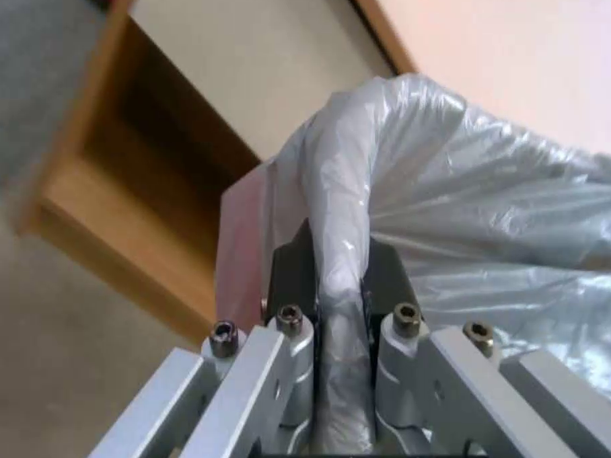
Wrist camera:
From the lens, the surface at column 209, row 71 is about 12.3in away.
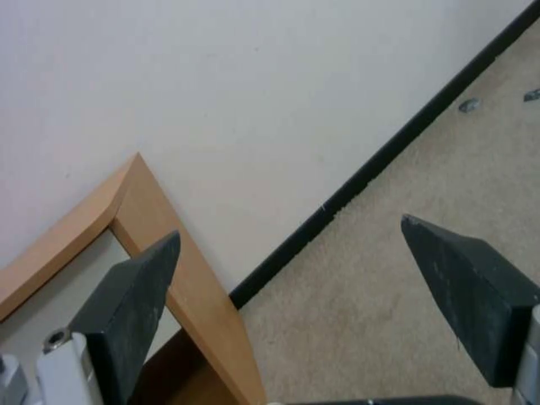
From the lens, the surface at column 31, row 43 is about 22.0in away.
